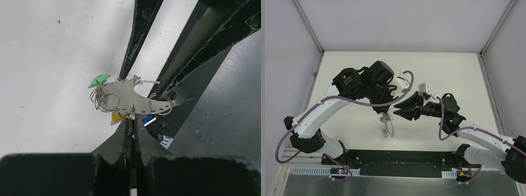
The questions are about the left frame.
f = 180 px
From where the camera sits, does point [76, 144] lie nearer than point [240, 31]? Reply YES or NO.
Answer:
NO
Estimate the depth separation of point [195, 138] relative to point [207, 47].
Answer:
41 cm
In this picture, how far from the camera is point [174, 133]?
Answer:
49 cm
